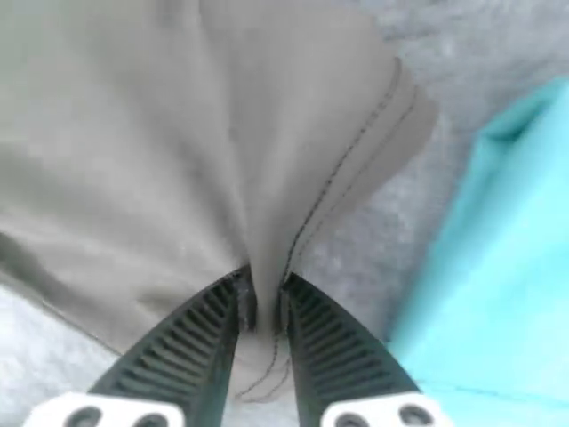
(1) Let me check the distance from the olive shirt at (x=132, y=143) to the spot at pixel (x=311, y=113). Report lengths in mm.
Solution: 73
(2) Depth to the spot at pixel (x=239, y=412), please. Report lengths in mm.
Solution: 229
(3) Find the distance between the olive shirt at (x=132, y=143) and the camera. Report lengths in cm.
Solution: 16.3
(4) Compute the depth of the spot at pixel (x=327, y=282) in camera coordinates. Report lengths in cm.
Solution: 20.1
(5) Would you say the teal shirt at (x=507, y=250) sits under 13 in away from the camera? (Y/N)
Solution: Y
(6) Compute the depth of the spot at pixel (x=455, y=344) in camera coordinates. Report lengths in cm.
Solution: 18.7
